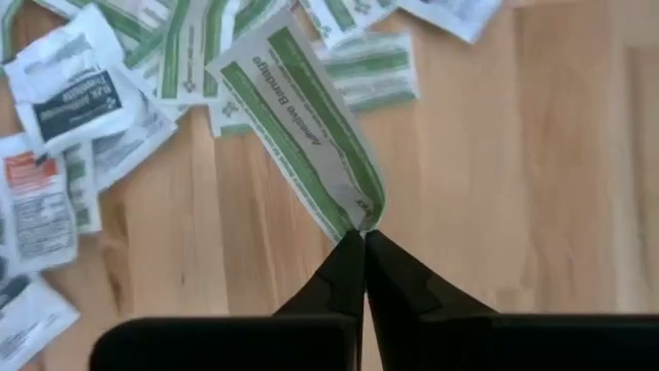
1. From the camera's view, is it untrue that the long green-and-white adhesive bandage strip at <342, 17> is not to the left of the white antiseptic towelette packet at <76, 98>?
no
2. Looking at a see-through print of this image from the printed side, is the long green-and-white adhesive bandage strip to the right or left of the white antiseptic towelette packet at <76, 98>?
right
